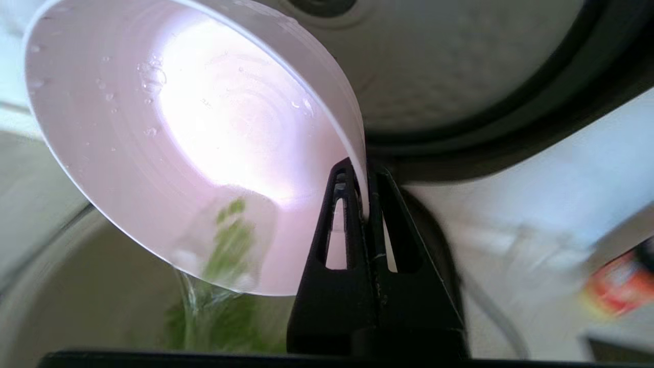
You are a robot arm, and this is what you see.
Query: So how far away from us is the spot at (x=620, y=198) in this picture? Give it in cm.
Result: about 42.8 cm
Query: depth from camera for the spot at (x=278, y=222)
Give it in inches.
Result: about 7.1 in
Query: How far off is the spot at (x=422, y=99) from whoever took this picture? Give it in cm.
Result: about 19.5 cm
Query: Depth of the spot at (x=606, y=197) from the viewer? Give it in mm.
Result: about 432 mm
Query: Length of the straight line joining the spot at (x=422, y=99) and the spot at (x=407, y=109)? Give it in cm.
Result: about 1.3 cm
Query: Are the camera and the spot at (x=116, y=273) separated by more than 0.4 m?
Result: nope
